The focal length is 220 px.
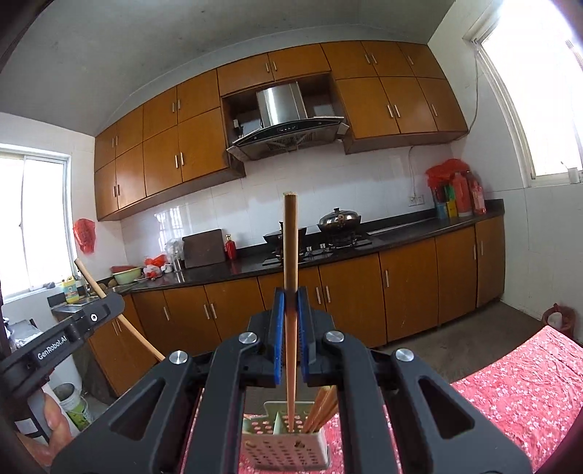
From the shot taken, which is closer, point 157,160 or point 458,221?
point 458,221

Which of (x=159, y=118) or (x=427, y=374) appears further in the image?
(x=159, y=118)

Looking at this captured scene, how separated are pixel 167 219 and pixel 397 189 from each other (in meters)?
2.21

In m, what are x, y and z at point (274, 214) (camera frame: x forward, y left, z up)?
(1.904, 0.145, 0.190)

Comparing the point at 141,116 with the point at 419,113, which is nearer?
the point at 419,113

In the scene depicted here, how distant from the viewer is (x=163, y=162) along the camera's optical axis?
1.58 m

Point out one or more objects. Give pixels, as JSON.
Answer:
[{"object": "red flowered cloth", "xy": [517, 383]}]

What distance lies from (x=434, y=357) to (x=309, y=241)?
122.3cm

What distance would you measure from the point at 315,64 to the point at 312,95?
37.8cm

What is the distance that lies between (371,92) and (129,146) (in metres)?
2.17

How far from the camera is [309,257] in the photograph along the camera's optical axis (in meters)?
1.38

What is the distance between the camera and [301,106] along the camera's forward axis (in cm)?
151.4

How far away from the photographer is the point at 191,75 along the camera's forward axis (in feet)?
5.14

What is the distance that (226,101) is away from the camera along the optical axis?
61.33 inches

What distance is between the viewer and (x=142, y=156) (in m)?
1.59

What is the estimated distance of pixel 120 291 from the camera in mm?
1455

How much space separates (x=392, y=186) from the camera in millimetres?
1793

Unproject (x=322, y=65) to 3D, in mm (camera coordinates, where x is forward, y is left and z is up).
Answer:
(1400, -248, 1371)
